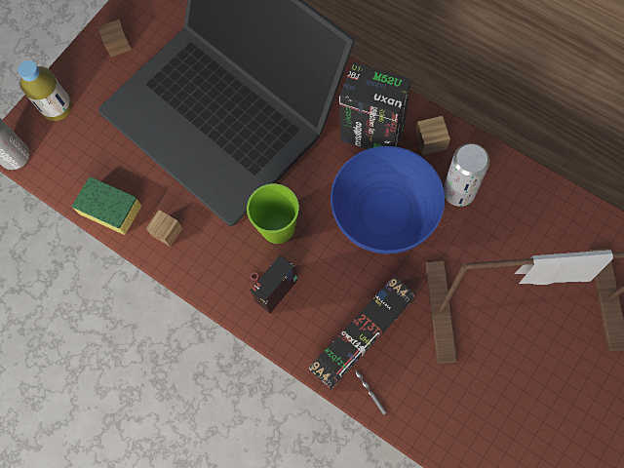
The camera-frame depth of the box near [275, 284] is 1.09 metres.
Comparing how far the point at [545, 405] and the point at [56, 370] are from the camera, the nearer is the point at [545, 405].
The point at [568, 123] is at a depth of 1.43 metres.
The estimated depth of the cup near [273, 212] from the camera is 1.20 metres.
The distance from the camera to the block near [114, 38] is 1.28 metres.
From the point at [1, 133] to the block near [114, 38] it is 0.26 metres.
